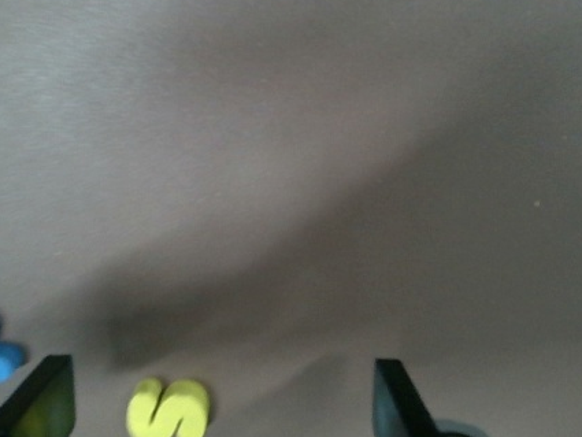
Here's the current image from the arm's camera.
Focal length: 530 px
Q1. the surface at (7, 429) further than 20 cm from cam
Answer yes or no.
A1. No

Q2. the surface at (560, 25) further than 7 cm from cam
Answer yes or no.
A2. Yes

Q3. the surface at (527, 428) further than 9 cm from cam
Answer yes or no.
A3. Yes

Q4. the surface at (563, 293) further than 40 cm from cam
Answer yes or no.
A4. No

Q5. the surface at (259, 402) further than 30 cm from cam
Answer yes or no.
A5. No

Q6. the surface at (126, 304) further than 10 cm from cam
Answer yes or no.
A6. Yes

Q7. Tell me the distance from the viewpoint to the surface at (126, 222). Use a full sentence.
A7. Relative to the camera, the surface at (126, 222) sits at a depth of 15.6 cm.

